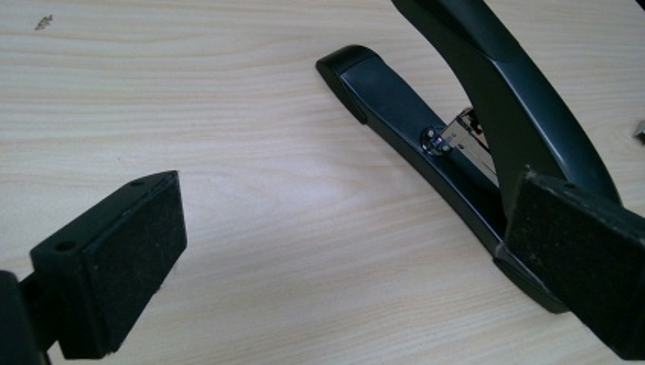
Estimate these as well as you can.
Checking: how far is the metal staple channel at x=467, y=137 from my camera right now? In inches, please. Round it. That's 8 inches.
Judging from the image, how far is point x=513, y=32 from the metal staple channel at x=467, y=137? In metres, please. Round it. My estimate is 0.23 metres.
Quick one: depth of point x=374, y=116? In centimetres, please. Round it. Its depth is about 23 centimetres.
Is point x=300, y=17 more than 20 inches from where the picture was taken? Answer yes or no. No.
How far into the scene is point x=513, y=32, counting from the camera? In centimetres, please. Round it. Somewhere near 35 centimetres.
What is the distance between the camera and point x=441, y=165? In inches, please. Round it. That's 9 inches.
